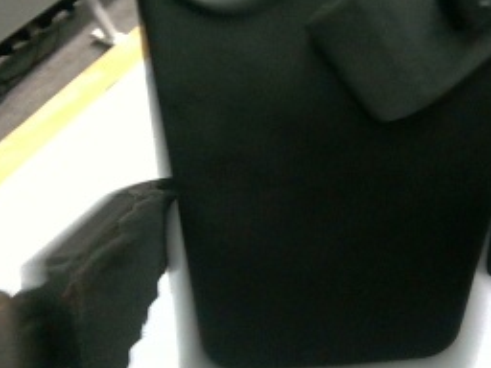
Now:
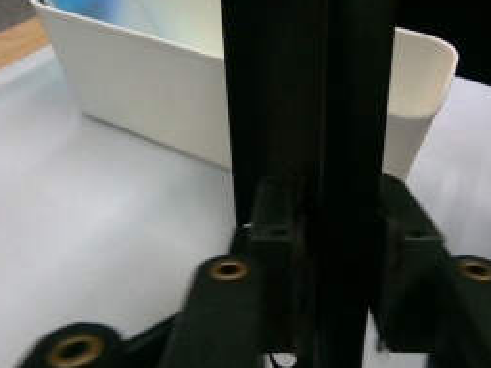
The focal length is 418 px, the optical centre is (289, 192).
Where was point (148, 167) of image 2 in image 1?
hidden
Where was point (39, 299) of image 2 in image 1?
hidden
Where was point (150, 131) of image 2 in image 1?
hidden
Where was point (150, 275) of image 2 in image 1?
hidden
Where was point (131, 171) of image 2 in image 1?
hidden
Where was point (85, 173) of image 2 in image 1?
hidden
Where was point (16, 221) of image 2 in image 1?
hidden
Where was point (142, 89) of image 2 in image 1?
hidden
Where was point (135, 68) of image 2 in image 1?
hidden
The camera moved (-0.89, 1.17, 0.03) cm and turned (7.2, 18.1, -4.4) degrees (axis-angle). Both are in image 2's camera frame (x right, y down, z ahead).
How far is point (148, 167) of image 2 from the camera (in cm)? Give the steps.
In image 1: hidden, so can't triangulate
Estimated depth ≈ 30.7 cm
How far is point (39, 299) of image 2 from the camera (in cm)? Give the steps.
In image 1: hidden, so can't triangulate
Estimated depth ≈ 23.0 cm
